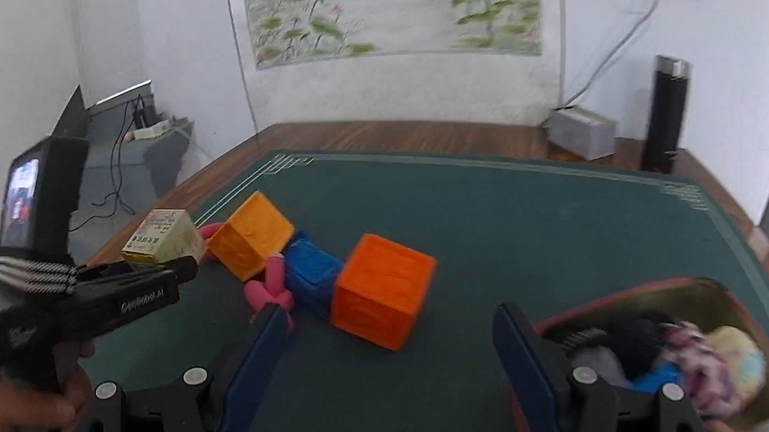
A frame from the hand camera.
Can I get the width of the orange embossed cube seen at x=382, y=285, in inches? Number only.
2.1

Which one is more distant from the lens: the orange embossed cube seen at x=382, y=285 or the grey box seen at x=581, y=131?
grey box

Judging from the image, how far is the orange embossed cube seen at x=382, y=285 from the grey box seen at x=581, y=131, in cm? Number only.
44.7

